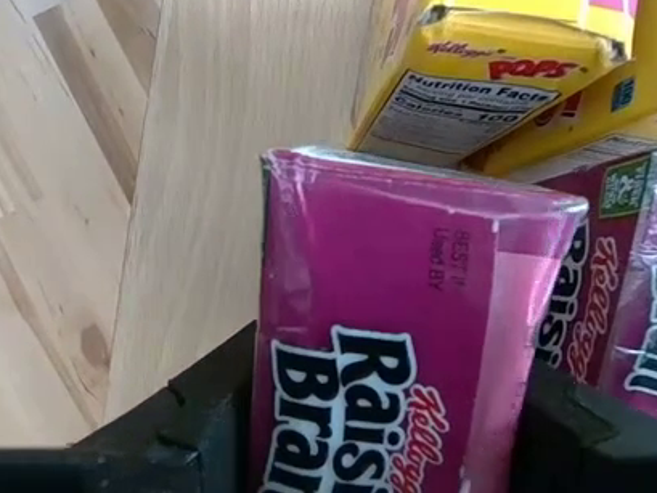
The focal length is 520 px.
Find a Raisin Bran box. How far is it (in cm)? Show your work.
Pixel: (416, 251)
Edge pixels: (258, 341), (532, 355)
Size in pixels = √((532 - 258)² + (355 - 341)²) = 274 px
True size ≈ 3.6 cm
Distance = focal length · true size / size in pixels = 520 · 3.6 / 274 = 6.8 cm
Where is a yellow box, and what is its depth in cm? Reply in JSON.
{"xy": [498, 32], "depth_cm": 10.1}
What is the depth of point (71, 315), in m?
0.354
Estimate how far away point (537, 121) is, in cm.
14.2
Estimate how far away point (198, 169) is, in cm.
21.7
